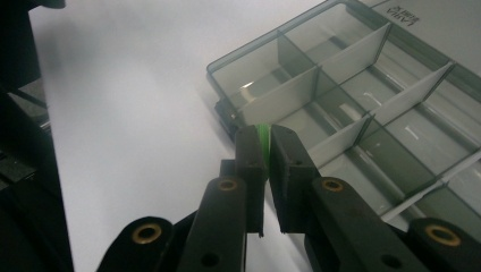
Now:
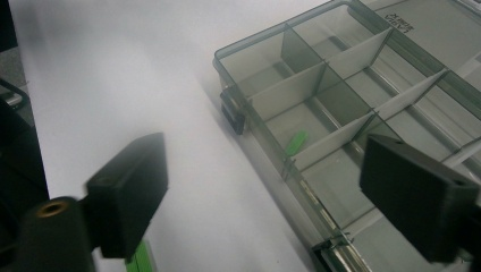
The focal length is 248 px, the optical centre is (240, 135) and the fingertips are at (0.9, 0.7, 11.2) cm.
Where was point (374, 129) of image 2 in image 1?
[376, 132]
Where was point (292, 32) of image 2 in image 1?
[284, 38]
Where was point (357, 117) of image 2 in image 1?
[354, 121]
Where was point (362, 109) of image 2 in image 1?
[358, 112]
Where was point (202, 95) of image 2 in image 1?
[202, 108]
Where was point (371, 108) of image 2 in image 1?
[366, 111]
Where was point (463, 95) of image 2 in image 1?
[474, 89]
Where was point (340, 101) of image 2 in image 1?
[338, 105]
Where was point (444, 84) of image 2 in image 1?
[453, 78]
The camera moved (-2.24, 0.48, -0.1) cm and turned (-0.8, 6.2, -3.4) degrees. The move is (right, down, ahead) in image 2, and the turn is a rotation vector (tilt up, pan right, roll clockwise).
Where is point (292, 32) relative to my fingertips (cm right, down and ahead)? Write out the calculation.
Match in image 1: (284, 38)
Lens distortion: small
Without the rotation = (284, 38) rotated by (0.8, -6.2, 3.4) degrees = (263, 37)
Disparity in x = 263 - 292 = -29 px
Pixels from centre = 263 - 240 = 23 px
Depth = (focal length * move right - pixels from centre * move ahead) / disparity = (248 * (-2.24) - 23 * (-0.1)) / (-29) = (-555.52 - (-2.3)) / (-29) = -553.22 / (-29) = 19.1 cm
Right of the camera = (x - centre x) * depth / focal length = (292 - 240) * 19.1 / 248 = 4.0 cm
Down from the camera = (y - centre y) * depth / focal length = (32 - 135) * 19.1 / 248 = -7.9 cm
Offset = (right, down, depth) - fingertips = (4.0, -7.9, 19.1) - (0.9, 0.7, 11.2) = (3.1, -8.6, 7.9) cm
Between the fingers? no
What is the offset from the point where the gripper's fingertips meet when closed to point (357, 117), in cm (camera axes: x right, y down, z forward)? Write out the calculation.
Match in image 1: (354, 121)
Lens distortion: small
Without the rotation = (354, 121) rotated by (0.8, -6.2, 3.4) degrees = (324, 124)
Disparity in x = 324 - 357 = -33 px
Pixels from centre = 324 - 240 = 84 px
Depth = (focal length * move right - pixels from centre * move ahead) / disparity = (248 * (-2.24) - 84 * (-0.1)) / (-33) = (-555.52 - (-8.4)) / (-33) = -547.12 / (-33) = 16.6 cm
Right of the camera: about 8.0 cm
Down from the camera: about -1.2 cm
Offset = (right, down, depth) - fingertips = (8.0, -1.2, 16.6) - (0.9, 0.7, 11.2) = (7.1, -1.9, 5.4) cm
Between the fingers? no
